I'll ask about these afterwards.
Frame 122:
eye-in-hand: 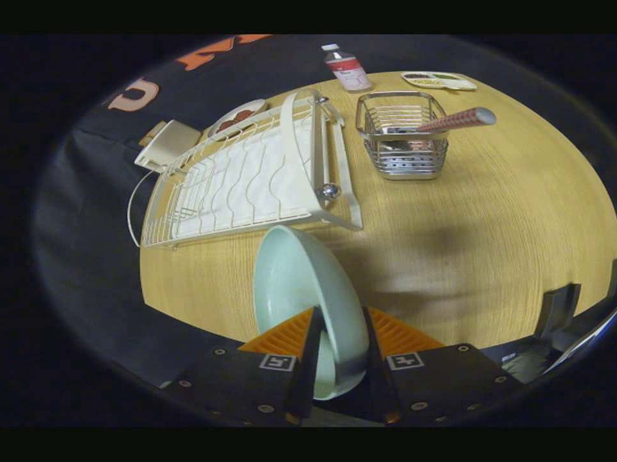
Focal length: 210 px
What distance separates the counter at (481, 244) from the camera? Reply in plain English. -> Close to 6.2 inches.
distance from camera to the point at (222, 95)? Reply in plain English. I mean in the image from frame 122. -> Its depth is about 20.3 inches.
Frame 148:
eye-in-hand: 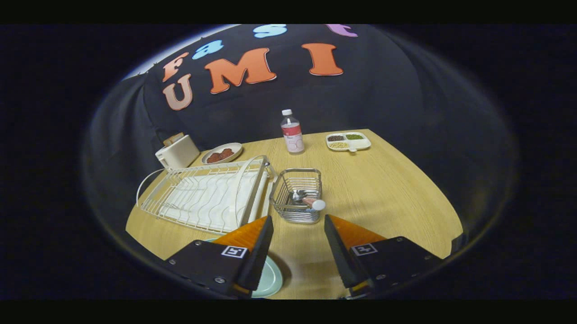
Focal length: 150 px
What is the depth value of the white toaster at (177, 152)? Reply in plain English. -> It's 19.9 inches away.
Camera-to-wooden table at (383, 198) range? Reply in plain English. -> I'd say 11.0 inches.
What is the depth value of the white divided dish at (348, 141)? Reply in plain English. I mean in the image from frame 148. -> Around 19.3 inches.
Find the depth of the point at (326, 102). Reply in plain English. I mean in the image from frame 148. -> Maybe 25.6 inches.
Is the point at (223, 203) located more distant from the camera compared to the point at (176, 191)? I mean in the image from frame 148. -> no
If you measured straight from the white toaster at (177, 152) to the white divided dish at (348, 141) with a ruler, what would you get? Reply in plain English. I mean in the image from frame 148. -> They're about 27.9 inches apart.
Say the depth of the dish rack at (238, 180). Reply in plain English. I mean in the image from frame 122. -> It's roughly 13.7 inches from the lens.
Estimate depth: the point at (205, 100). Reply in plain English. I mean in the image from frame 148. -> It's roughly 26.5 inches from the lens.
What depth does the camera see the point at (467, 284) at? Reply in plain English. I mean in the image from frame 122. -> The point at (467, 284) sits about 6.0 inches away.
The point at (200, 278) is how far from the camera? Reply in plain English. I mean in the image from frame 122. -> 13.1 inches, roughly.
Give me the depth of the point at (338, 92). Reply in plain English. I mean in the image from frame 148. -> 24.2 inches.
